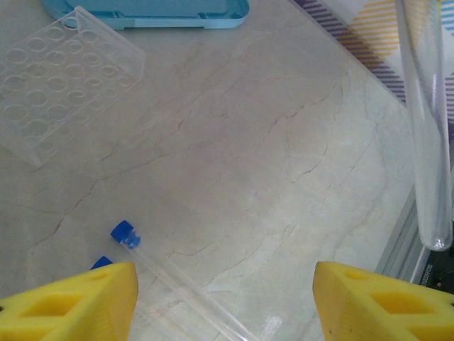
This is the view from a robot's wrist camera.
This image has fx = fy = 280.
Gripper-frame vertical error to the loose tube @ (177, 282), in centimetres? Move 10.1 cm down.
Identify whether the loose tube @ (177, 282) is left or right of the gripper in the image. From what I can see, left.
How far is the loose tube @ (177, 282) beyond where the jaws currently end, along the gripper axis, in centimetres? It's 9.0 cm.
